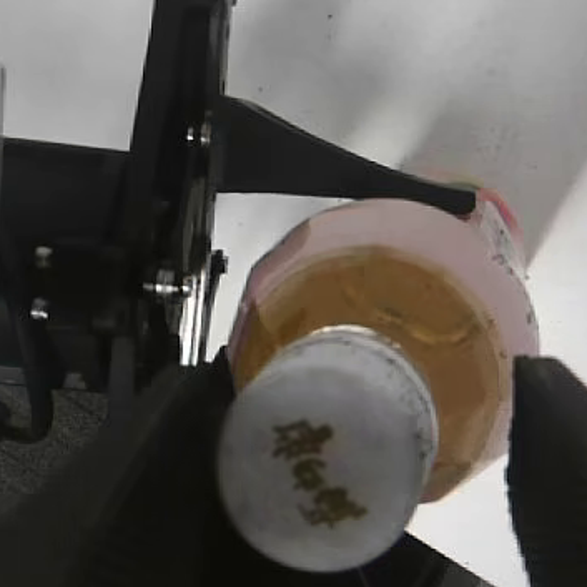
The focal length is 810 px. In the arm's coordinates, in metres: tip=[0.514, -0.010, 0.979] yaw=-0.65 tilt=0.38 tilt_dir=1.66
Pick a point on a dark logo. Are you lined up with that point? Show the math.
Dark logo: at (330, 506)
Spot straight below the gripper: (360, 421)
Error right in the image ≈ 0.000 m
Error up in the image ≈ -0.006 m
Image right, in the arm's axes = (cos(yaw), sin(yaw)) = (cos(-0.65), sin(-0.65)) = (0.796, -0.605)
Image up, in the arm's axes = (-sin(yaw), cos(yaw)) = (0.605, 0.796)
Move = error right × image right + error up × image up = 0.000 × (0.796, -0.605) + (-0.006) × (0.605, 0.796) = (-0.004, -0.005) m
New position = tip + move = (0.514, -0.010) + (-0.004, -0.005) = (0.510, -0.015) m
Distance to move = √((-0.004)² + (-0.005)²) = 0.006 m
Lined up (within 0.02 m)? 0.006 < 0.02, so yes
